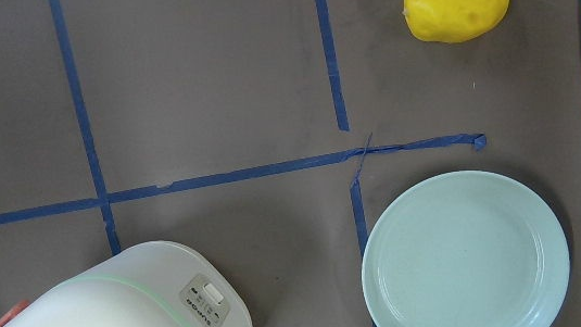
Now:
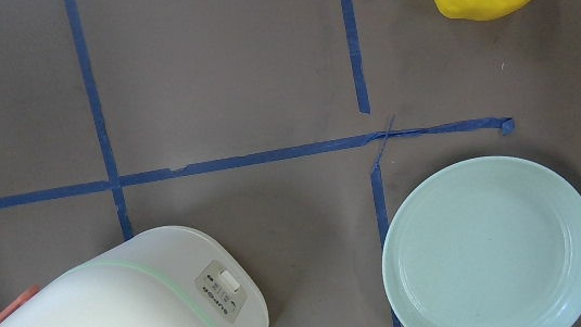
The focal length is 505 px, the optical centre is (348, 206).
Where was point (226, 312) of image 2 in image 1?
[209, 323]
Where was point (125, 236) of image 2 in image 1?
[113, 251]
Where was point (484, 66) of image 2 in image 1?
[457, 86]
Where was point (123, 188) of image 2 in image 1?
[111, 205]
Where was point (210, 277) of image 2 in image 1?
[194, 290]
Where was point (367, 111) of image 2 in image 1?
[346, 128]
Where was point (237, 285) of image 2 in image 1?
[221, 297]
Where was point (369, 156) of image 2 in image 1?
[348, 172]
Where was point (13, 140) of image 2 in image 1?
[4, 159]
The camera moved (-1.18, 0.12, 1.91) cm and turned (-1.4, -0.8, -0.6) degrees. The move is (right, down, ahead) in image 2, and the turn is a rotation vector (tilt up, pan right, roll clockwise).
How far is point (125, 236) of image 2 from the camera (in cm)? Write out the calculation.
Same point in image 1: (113, 251)
Lens distortion: small
Corrected for the turn = (113, 251) rotated by (1.4, 0.8, 0.6) degrees = (122, 236)
Disparity in x = 122 - 125 = -3 px, too small to triangulate
Depth ≈ 48.6 cm
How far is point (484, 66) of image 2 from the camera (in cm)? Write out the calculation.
Same point in image 1: (457, 86)
Lens distortion: small
Corrected for the turn = (457, 86) rotated by (1.4, 0.8, 0.6) degrees = (466, 74)
Disparity in x = 466 - 484 = -18 px
Pixels from centre = 466 - 348 = 118 px
Depth = (focal length · move right - pixels from centre · move ahead) / disparity = (505 · (-1.18) - 118 · 1.91) / (-18) = (-595.9 - 225.38) / (-18) = -821.28 / (-18) = 45.6 cm
